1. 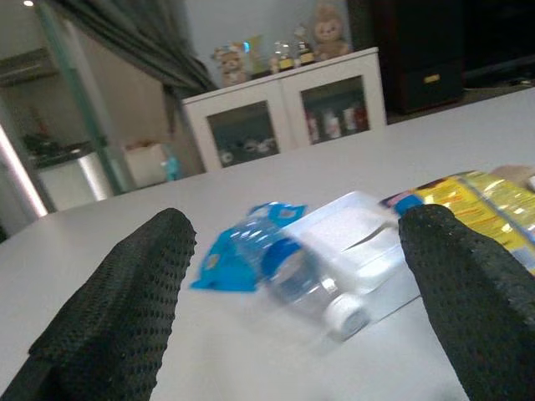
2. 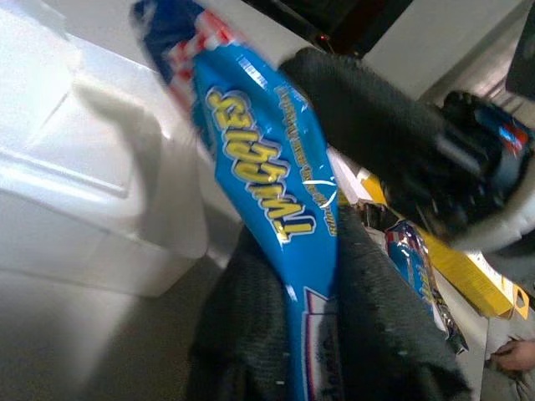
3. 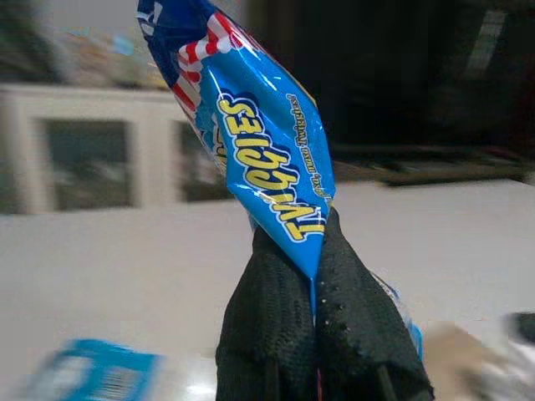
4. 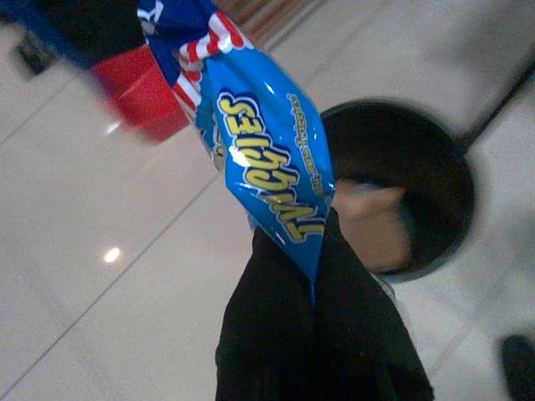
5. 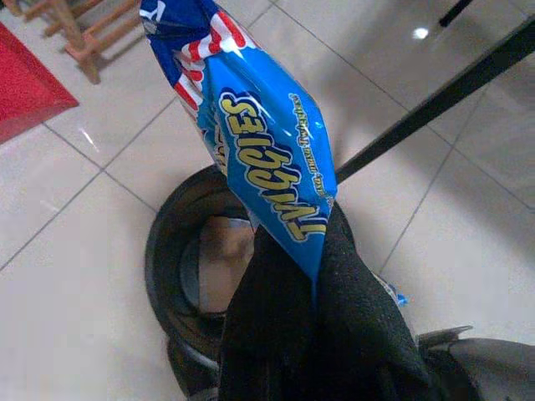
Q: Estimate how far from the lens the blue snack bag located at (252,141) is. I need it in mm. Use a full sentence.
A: From where the picture was taken, the blue snack bag located at (252,141) is about 71 mm away.
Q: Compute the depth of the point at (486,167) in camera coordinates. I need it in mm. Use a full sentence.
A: Relative to the camera, the point at (486,167) sits at a depth of 840 mm.
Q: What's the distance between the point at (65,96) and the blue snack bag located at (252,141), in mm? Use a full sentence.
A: A straight line from the point at (65,96) to the blue snack bag located at (252,141) would be 737 mm long.
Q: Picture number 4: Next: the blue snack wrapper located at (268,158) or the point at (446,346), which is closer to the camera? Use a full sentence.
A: Comparing how far the blue snack wrapper located at (268,158) and the point at (446,346) are from the camera, the nearer is the blue snack wrapper located at (268,158).
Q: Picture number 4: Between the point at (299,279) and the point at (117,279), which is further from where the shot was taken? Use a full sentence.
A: Between the point at (117,279) and the point at (299,279), the greater distance from the camera belongs to the point at (117,279).
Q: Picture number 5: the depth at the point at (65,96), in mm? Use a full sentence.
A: In camera coordinates, the point at (65,96) has a depth of 665 mm.
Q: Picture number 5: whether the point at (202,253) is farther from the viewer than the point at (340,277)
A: Yes.
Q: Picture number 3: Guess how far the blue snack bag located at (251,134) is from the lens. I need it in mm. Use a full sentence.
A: The blue snack bag located at (251,134) has a depth from the camera of 90 mm.
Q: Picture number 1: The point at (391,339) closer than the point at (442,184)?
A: Yes.
